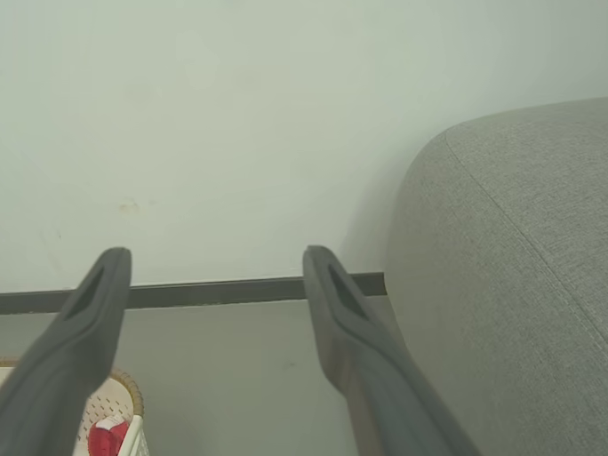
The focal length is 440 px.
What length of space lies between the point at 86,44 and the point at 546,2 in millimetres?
532

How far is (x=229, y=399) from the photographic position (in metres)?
0.61

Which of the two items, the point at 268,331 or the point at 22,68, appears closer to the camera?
the point at 22,68

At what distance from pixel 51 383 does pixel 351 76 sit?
54.8cm

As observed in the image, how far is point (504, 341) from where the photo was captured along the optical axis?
1.065 ft

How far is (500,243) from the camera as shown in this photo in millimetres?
360

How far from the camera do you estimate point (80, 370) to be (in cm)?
7.6

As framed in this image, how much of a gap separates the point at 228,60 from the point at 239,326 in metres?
0.42

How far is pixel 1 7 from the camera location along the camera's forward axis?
1.591 feet

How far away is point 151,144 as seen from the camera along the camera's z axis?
0.60 meters

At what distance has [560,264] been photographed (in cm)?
31.3

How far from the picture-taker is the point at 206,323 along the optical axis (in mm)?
739

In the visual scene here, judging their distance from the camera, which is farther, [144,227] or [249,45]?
[144,227]

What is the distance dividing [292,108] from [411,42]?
0.16m

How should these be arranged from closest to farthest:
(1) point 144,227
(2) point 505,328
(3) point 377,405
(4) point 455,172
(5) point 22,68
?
1. (3) point 377,405
2. (2) point 505,328
3. (4) point 455,172
4. (5) point 22,68
5. (1) point 144,227

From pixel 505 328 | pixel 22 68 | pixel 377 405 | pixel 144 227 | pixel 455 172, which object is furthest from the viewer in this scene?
pixel 144 227

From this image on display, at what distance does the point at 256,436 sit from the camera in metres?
0.57

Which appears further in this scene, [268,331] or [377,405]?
[268,331]

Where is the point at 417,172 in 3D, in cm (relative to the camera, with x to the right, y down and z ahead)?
(12.5, -6.2, 52.2)

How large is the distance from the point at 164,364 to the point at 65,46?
1.569 feet

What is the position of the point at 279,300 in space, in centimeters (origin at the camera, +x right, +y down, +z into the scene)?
(-4.3, 12.8, 77.4)

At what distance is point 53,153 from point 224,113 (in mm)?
261

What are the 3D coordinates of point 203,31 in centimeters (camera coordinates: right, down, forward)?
(-12.1, -23.6, 52.1)
